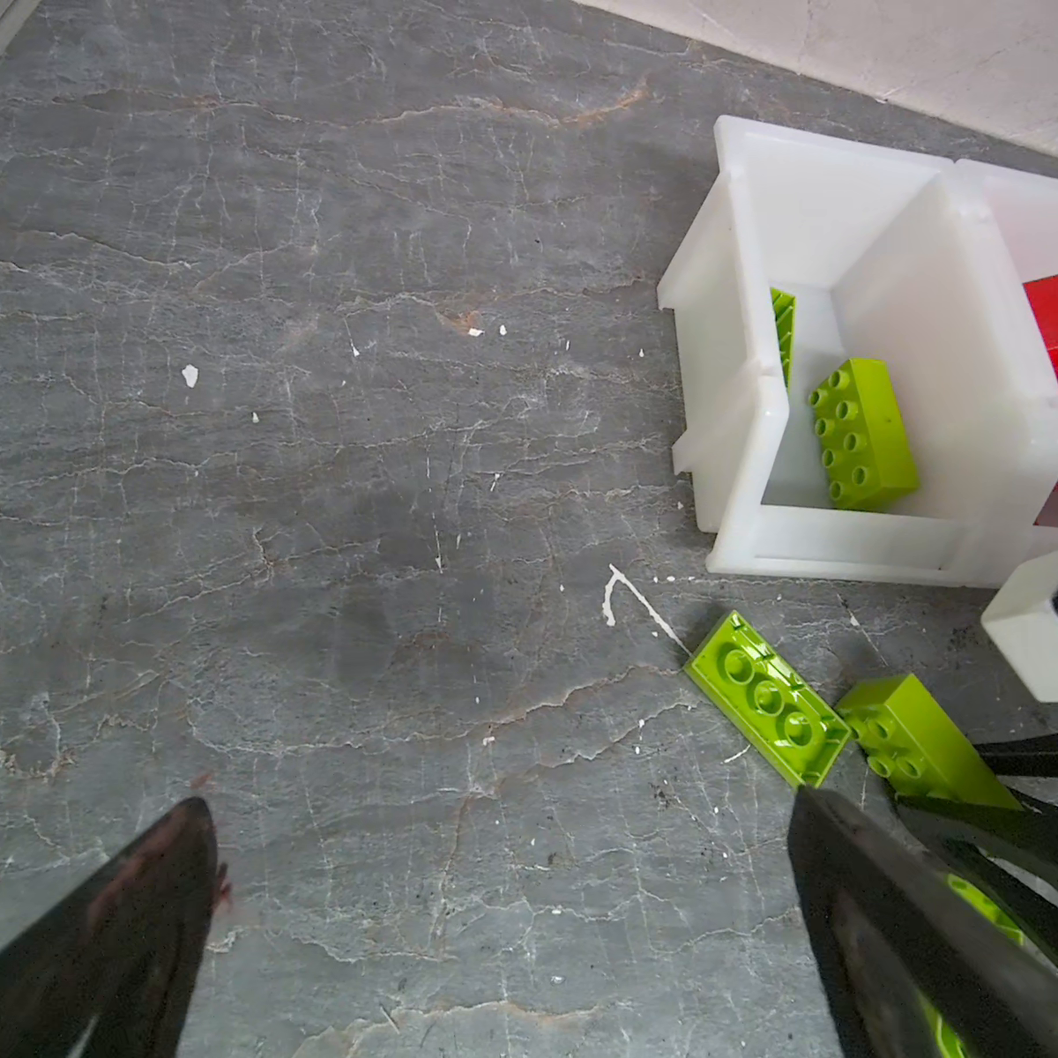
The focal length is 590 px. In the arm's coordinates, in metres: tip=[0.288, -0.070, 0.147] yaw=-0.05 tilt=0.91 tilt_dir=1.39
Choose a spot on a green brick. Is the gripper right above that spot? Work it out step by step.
Green brick: at (921, 755)
Spot straight below the gripper: (446, 820)
Offset right in the picture ≈ 0.177 m
Offset up in the picture ≈ 0.019 m
Picture right, in the arm's axes = (cos(yaw), sin(yaw)) = (cos(-0.05), sin(-0.05)) = (0.999, -0.050)
Picture up, in the arm's axes = (-sin(yaw), cos(yaw)) = (0.050, 0.999)
Move = offset right · picture right + offset up · picture up = 0.177 · (0.999, -0.050) + 0.019 · (0.050, 0.999) = (0.178, 0.010) m
Target = tip + move = (0.288, -0.070) + (0.178, 0.010) = (0.466, -0.060) m
Distance to move = √(0.178² + 0.010²) = 0.178 m
Lined up (within 0.02 m)? 0.178 ≥ 0.02, so no
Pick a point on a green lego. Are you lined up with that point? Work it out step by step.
Green lego: at (798, 733)
Spot straight below the gripper: (446, 820)
Offset right in the picture ≈ 0.142 m
Offset up in the picture ≈ 0.028 m
Picture right, in the arm's axes = (cos(yaw), sin(yaw)) = (cos(-0.05), sin(-0.05)) = (0.999, -0.050)
Picture up, in the arm's axes = (-sin(yaw), cos(yaw)) = (0.050, 0.999)
Move = offset right · picture right + offset up · picture up = 0.142 · (0.999, -0.050) + 0.028 · (0.050, 0.999) = (0.143, 0.021) m
Target = tip + move = (0.288, -0.070) + (0.143, 0.021) = (0.431, -0.049) m
Distance to move = √(0.143² + 0.021²) = 0.145 m
Lined up (within 0.02 m)? 0.145 ≥ 0.02, so no
